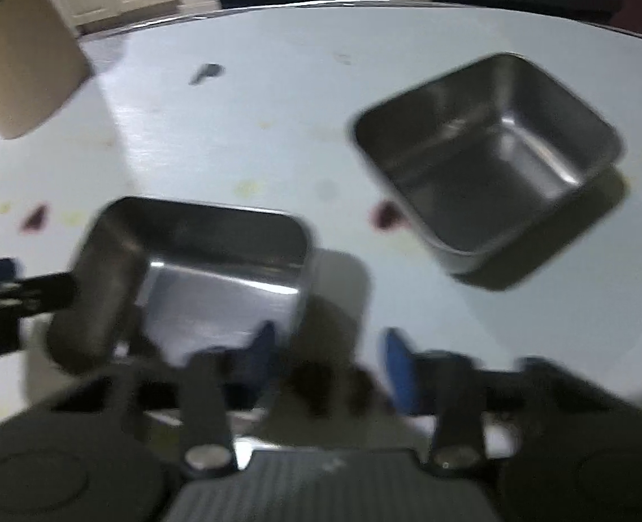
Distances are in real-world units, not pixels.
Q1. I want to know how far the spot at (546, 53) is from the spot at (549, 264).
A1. about 201 mm

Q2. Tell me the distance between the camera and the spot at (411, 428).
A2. about 179 mm

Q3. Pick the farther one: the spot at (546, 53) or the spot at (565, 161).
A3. the spot at (546, 53)

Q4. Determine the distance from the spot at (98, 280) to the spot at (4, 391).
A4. about 127 mm

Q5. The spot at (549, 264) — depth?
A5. about 203 mm

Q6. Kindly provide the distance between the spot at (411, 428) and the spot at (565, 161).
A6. about 182 mm

